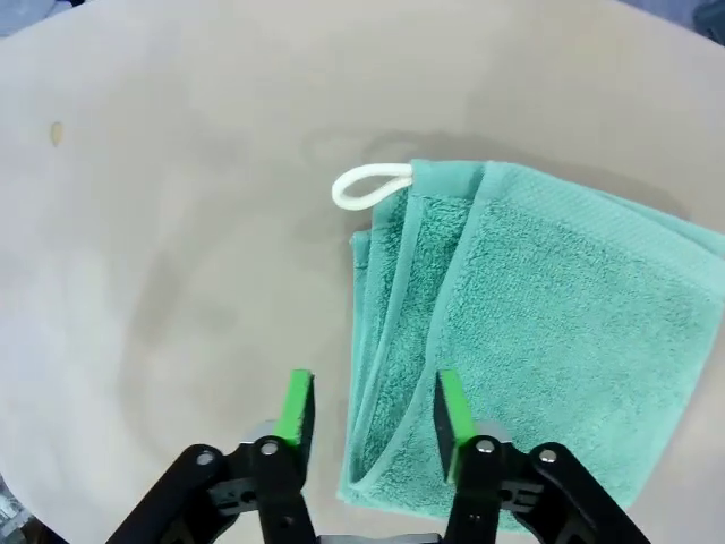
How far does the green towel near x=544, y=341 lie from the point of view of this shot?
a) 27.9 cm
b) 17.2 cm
b

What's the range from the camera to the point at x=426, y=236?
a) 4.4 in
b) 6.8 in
b

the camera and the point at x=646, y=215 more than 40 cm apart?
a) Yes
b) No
b

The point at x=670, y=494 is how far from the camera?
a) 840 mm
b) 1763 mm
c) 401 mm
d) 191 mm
d

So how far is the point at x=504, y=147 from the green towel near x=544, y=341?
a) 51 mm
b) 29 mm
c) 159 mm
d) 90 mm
d

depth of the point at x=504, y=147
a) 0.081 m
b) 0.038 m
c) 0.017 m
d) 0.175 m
d

